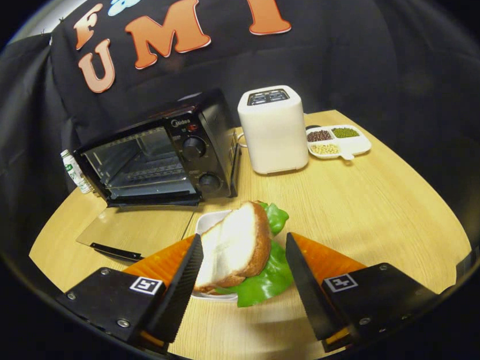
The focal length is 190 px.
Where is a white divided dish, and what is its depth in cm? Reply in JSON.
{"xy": [352, 146], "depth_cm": 38.1}
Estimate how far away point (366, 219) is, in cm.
23.1
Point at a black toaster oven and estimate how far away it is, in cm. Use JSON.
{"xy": [163, 163], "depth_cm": 46.0}
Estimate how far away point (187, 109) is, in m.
0.25
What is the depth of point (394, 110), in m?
0.61
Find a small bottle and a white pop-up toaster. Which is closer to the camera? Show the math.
Small bottle: pixel (86, 189), depth ≈ 50.0 cm
White pop-up toaster: pixel (271, 105), depth ≈ 30.9 cm
Compare the depths: 30.9 < 50.0
Answer: white pop-up toaster
